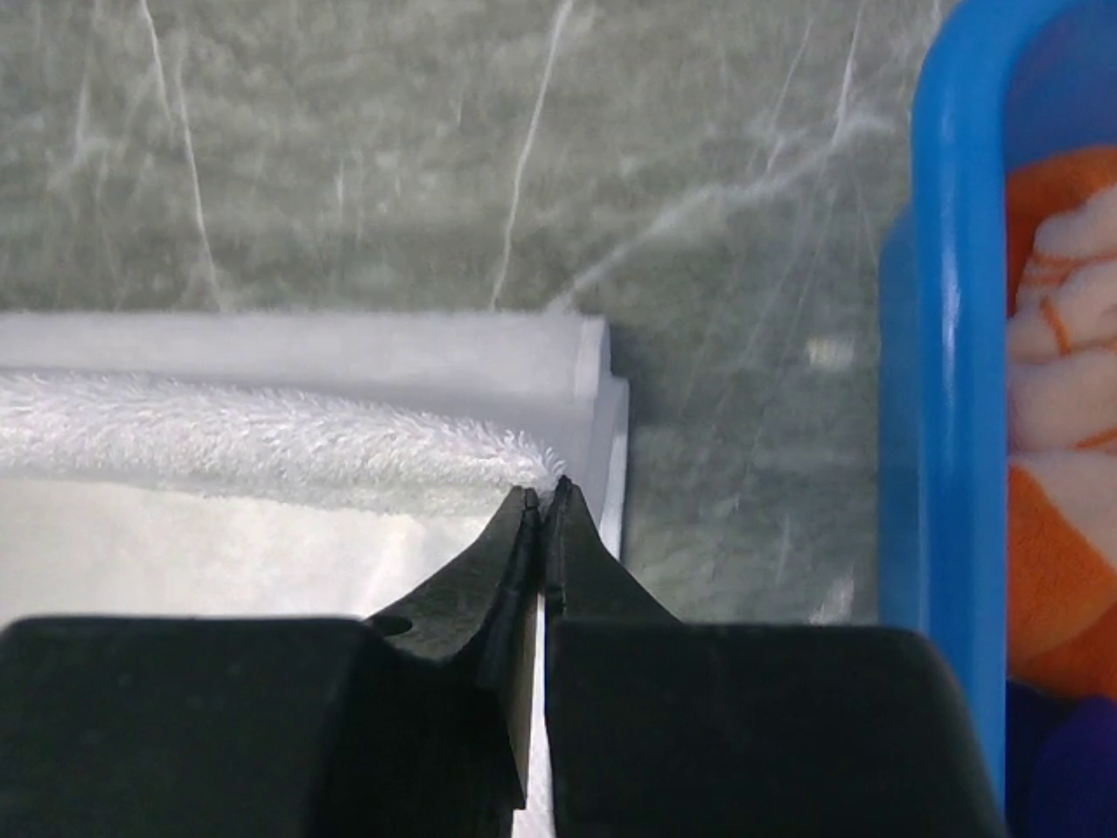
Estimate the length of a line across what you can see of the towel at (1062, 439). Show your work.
Real span ≈ 17.4 cm
Edge pixels: (1062, 156), (1062, 697)
Span in the image = 697 − 156 = 541 px
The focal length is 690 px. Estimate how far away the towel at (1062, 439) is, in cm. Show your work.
Depth = focal length × real span ÷ span in the image = 690 × 17.4 ÷ 541 = 22.2 cm
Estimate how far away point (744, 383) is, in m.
0.276
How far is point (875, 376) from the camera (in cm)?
27.2
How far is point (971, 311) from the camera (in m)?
0.148
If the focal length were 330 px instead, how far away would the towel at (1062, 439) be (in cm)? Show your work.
Depth = focal length × real span ÷ span in the image = 330 × 17.4 ÷ 541 = 10.6 cm
